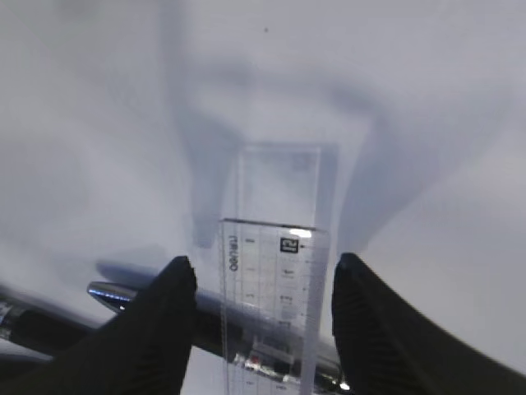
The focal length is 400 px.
Looking at the black pen seen at 210,331, you'd find the gripper off to the right in this shot.
the location of the ruler seen at 270,281 relative to the black pen seen at 210,331, in camera left/right, up/down, forward/back: 2.0 cm right, 2.2 cm up and 2.2 cm back
